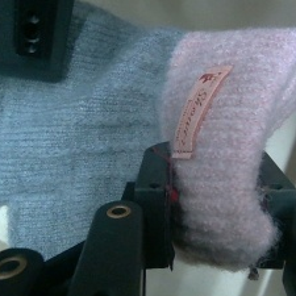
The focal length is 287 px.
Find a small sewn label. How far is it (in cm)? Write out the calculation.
Pixel: (200, 111)
Endpoints: (175, 159), (216, 67)
Span in pixels = √((216 - 175)² + (159 - 67)²) = 101 px
True span ≈ 2.9 cm
Depth = focal length × true span / span in pixels = 287 × 2.9 / 101 = 8.2 cm
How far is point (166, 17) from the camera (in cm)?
17.2
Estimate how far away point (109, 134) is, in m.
0.11
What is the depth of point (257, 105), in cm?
7.6
